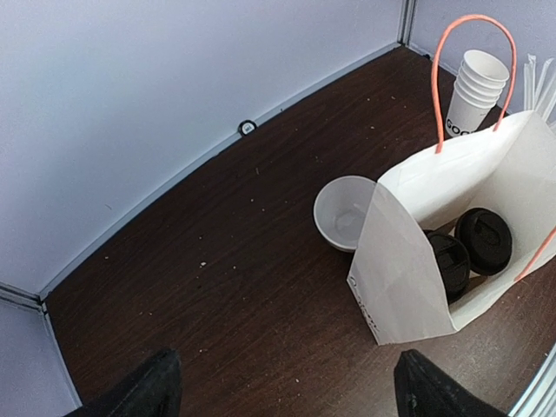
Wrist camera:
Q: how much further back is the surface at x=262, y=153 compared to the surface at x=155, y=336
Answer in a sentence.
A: My estimate is 13.4 centimeters.
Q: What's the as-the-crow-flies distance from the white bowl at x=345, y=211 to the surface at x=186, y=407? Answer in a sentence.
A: My estimate is 39.9 centimeters.
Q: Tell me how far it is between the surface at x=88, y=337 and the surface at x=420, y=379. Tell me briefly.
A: ~56.4 centimeters
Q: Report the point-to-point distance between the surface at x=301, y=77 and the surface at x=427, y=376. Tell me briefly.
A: Around 64.4 centimeters, point to point.
